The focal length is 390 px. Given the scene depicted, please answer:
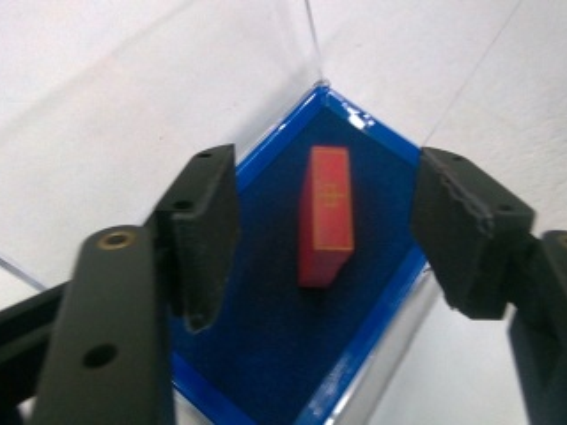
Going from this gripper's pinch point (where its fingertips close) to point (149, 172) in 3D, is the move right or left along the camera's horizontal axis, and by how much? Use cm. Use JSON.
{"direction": "left", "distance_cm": 6.7}

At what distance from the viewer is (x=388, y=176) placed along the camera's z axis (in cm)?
16.0

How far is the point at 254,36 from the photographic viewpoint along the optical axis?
207 millimetres

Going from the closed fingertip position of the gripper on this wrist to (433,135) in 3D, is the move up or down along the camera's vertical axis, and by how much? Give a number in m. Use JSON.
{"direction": "up", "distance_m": 0.034}

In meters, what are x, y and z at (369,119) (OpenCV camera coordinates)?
(0.038, -0.041, 0.169)

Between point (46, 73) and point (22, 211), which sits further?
point (46, 73)

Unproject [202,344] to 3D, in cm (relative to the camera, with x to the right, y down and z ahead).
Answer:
(-2.7, 4.4, 12.9)

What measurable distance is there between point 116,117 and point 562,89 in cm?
23.6

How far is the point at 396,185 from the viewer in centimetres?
15.8

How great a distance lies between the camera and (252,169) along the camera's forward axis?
155mm

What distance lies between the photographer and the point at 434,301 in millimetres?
151

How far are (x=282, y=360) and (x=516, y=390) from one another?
9.0 centimetres

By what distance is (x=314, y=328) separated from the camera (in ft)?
0.434

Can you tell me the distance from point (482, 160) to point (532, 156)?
2.7 centimetres

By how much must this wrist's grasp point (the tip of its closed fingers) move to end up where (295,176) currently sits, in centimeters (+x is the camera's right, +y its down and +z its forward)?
(-0.4, -1.0, 5.0)

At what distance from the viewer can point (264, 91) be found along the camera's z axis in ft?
0.631

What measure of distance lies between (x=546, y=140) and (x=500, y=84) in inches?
1.58

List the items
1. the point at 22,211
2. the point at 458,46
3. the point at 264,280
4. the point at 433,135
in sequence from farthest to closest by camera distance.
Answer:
1. the point at 458,46
2. the point at 433,135
3. the point at 22,211
4. the point at 264,280

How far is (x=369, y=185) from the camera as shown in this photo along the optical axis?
0.517 ft

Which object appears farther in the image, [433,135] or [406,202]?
[433,135]

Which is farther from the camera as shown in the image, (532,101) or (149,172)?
(532,101)

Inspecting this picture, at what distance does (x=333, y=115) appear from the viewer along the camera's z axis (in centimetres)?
17.1

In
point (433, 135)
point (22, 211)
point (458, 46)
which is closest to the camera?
point (22, 211)

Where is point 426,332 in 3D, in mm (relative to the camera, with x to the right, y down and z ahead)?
(55, 46, 147)

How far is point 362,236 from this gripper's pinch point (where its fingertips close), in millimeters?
48

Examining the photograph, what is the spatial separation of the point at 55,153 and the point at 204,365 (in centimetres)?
11.5

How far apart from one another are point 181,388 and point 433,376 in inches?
3.53
